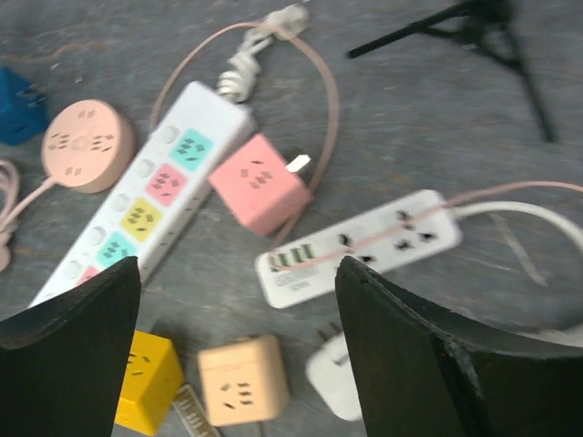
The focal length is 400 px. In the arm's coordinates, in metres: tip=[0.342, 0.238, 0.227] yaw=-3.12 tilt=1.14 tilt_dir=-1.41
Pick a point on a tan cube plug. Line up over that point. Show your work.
Tan cube plug: at (240, 366)
Going straight down, the gripper lands at: (304, 291)
Offset right in the picture ≈ -0.047 m
Offset up in the picture ≈ -0.057 m
Picture right, in the arm's axes = (cos(yaw), sin(yaw)) = (cos(-3.12), sin(-3.12)) = (-1.000, -0.022)
Picture up, in the arm's axes = (-sin(yaw), cos(yaw)) = (0.022, -1.000)
Move = offset right * picture right + offset up * picture up = -0.047 * (-1.000, -0.022) + (-0.057) * (0.022, -1.000) = (0.046, 0.058) m
New position = tip + move = (0.342, 0.238) + (0.046, 0.058) = (0.388, 0.296) m
Distance to move = sqrt(0.046^2 + 0.058^2) = 0.074 m
Lined up to begin with (within 0.02 m)? 0.074 >= 0.02, so no
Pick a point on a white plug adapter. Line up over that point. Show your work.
White plug adapter: at (422, 238)
Going straight down, the gripper lands at: (304, 291)
Offset right in the picture ≈ 0.092 m
Offset up in the picture ≈ 0.039 m
Picture right, in the arm's axes = (cos(yaw), sin(yaw)) = (cos(-3.12), sin(-3.12)) = (-1.000, -0.022)
Picture up, in the arm's axes = (-sin(yaw), cos(yaw)) = (0.022, -1.000)
Move = offset right * picture right + offset up * picture up = 0.092 * (-1.000, -0.022) + 0.039 * (0.022, -1.000) = (-0.091, -0.041) m
New position = tip + move = (0.342, 0.238) + (-0.091, -0.041) = (0.251, 0.197) m
Distance to move = sqrt((-0.091)^2 + (-0.041)^2) = 0.100 m
Lined up to begin with (within 0.02 m)? 0.100 >= 0.02, so no
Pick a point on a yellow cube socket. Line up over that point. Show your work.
Yellow cube socket: at (154, 378)
Going straight down, the gripper lands at: (304, 291)
Offset right in the picture ≈ -0.119 m
Offset up in the picture ≈ -0.068 m
Picture right, in the arm's axes = (cos(yaw), sin(yaw)) = (cos(-3.12), sin(-3.12)) = (-1.000, -0.022)
Picture up, in the arm's axes = (-sin(yaw), cos(yaw)) = (0.022, -1.000)
Move = offset right * picture right + offset up * picture up = -0.119 * (-1.000, -0.022) + (-0.068) * (0.022, -1.000) = (0.118, 0.071) m
New position = tip + move = (0.342, 0.238) + (0.118, 0.071) = (0.460, 0.309) m
Distance to move = sqrt(0.118^2 + 0.071^2) = 0.138 m
Lined up to begin with (within 0.02 m)? 0.138 >= 0.02, so no
